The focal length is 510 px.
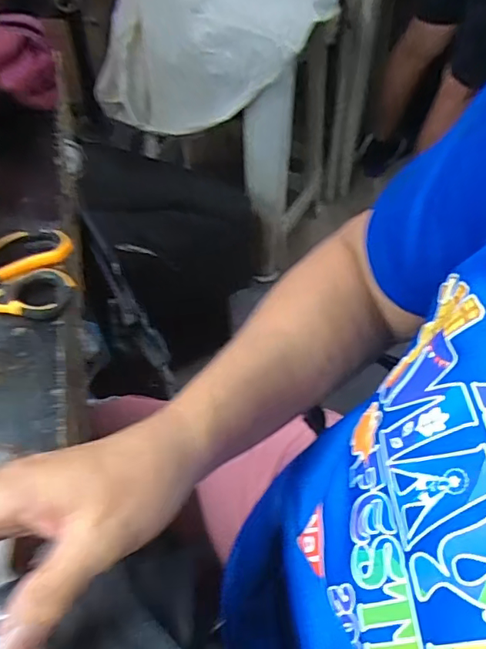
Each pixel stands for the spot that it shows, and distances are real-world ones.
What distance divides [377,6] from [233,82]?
18.84 inches

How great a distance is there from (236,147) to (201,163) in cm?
12.9

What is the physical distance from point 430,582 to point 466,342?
0.10 metres

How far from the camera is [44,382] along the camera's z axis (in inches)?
15.55

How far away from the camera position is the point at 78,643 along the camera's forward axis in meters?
0.20

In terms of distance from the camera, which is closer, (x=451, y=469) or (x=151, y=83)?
(x=451, y=469)

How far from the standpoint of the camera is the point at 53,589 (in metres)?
0.19

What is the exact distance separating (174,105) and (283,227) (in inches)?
15.58

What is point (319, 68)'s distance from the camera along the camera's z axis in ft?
4.28

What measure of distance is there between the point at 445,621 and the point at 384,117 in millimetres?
1593

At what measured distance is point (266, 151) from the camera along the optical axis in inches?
46.66

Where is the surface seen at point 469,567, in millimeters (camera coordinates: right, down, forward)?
(83, 90, 168)

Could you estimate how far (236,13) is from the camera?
3.436 ft

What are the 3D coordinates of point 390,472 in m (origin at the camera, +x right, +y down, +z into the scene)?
(0.065, 0.067, 0.210)

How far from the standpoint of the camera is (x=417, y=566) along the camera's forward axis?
0.18 m

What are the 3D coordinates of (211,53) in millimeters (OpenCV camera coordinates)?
(-54, -457, 1059)

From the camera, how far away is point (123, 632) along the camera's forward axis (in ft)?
0.69

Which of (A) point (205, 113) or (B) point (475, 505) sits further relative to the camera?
(A) point (205, 113)

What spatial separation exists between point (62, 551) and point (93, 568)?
0.01 meters

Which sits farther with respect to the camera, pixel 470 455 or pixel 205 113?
pixel 205 113

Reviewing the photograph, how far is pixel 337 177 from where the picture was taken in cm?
158.2
